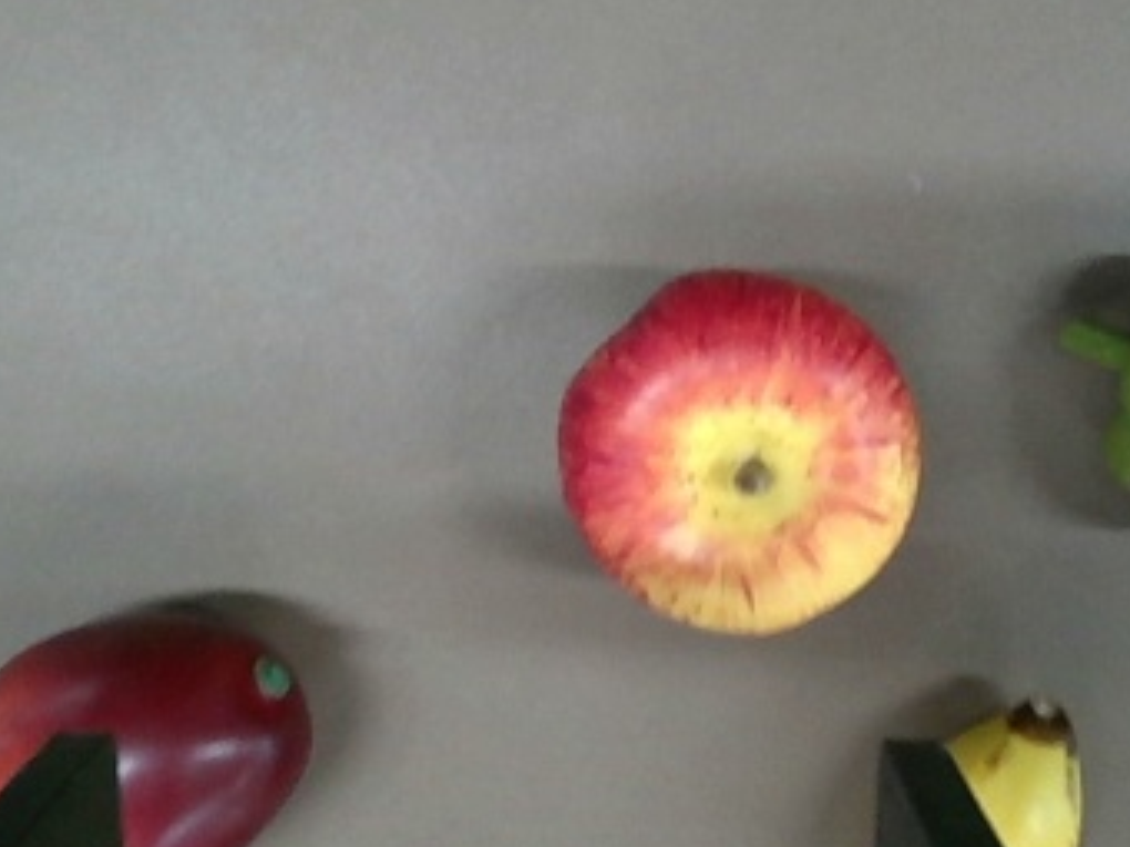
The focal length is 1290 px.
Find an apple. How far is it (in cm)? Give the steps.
Location: (742, 433)
Edges: (619, 330), (868, 579)
Size in pixels = √((868 - 619)² + (579 - 330)²) = 352 px
Physical size ≈ 6.7 cm
Depth = focal length × physical size / size in pixels = 1290 × 6.7 / 352 = 24.6 cm
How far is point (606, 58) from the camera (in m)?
0.303
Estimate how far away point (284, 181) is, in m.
0.310
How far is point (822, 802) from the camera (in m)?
0.312
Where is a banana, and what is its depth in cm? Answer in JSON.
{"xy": [1015, 758], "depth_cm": 28.0}
